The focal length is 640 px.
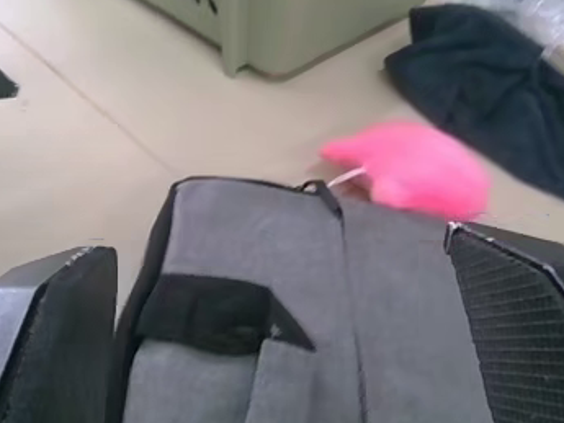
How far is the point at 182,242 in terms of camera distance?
297 mm

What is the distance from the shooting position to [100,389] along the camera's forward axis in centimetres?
8.4

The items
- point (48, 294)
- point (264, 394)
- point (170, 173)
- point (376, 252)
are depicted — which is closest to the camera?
point (48, 294)

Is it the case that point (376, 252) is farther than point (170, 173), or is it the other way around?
point (170, 173)

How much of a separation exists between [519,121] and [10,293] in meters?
0.474

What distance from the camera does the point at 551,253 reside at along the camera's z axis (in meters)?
0.084

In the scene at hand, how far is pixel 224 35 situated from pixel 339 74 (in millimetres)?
107

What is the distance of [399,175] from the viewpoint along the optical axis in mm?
385

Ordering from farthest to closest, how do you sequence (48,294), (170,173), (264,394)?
(170,173), (264,394), (48,294)

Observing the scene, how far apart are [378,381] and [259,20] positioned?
0.968ft

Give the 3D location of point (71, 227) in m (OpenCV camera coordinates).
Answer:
(-0.118, 0.009, 0.345)

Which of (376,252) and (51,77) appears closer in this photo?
(376,252)

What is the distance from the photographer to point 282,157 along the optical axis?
0.436m

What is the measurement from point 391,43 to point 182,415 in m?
0.450

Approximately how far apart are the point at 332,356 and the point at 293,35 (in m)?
0.280

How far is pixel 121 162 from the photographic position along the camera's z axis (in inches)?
15.55

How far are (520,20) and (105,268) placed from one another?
0.514m

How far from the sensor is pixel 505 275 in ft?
0.288

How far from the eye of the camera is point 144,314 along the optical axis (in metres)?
0.247

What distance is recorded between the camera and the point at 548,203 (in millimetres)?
469

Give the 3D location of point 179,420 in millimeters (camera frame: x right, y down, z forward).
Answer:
(-35, 71, 215)

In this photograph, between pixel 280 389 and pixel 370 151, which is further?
pixel 370 151

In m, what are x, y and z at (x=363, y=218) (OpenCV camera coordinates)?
(0.042, 0.003, 0.345)
